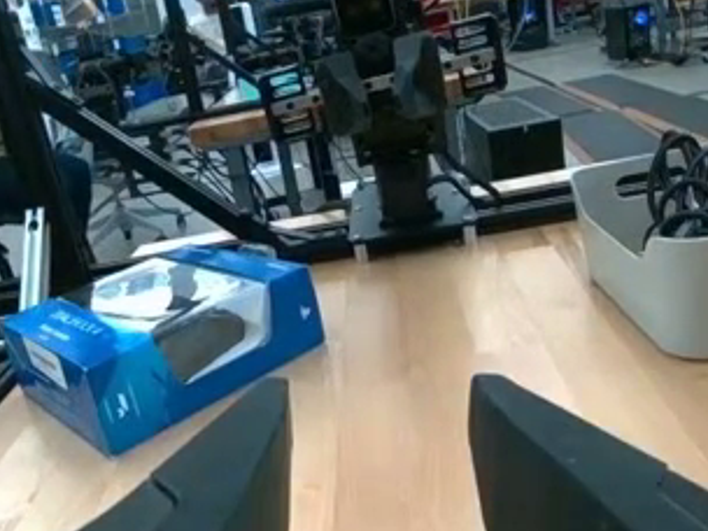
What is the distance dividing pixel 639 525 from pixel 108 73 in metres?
2.59

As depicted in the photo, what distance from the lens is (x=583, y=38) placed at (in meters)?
5.25

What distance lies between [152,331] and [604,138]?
11.553 feet

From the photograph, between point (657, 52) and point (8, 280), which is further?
point (657, 52)

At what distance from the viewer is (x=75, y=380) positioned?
48.0cm

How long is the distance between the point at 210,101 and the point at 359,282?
1.91 metres

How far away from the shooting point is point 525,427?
88mm

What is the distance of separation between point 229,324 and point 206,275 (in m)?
0.07

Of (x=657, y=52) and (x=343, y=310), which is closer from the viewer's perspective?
(x=343, y=310)

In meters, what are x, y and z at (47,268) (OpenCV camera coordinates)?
(-0.308, 0.004, 0.743)

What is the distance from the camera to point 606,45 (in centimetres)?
511.0

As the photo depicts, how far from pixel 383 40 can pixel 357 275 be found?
0.731 feet

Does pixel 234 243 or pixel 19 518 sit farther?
pixel 234 243

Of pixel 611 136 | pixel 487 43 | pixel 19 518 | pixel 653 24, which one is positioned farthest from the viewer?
pixel 653 24

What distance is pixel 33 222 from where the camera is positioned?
0.75m

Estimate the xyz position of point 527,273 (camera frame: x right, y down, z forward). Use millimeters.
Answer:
(143, 7, 636)

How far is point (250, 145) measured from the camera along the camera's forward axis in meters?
2.23

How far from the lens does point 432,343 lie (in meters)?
0.55

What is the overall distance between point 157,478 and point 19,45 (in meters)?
0.74

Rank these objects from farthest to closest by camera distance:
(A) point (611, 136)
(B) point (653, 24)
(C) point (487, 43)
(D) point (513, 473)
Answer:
(B) point (653, 24), (A) point (611, 136), (C) point (487, 43), (D) point (513, 473)

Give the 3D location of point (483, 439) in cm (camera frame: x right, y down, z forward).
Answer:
(1.7, 2.3, 10.1)

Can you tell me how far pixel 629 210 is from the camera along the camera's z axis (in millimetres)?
615

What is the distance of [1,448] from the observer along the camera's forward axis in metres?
0.51
